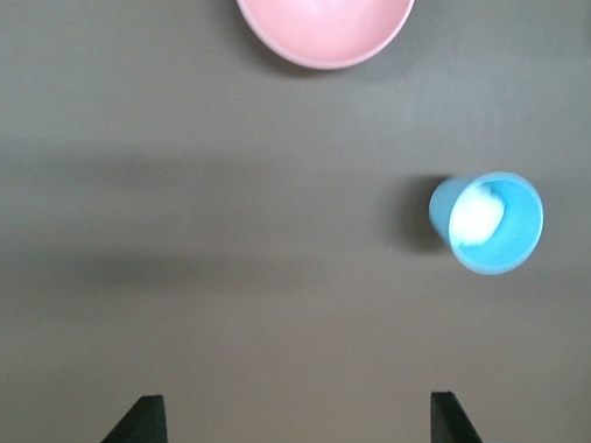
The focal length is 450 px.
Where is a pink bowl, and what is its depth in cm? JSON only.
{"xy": [324, 11], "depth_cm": 35.3}
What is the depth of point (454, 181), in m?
0.384
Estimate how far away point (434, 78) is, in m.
0.389
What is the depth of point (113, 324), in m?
0.412
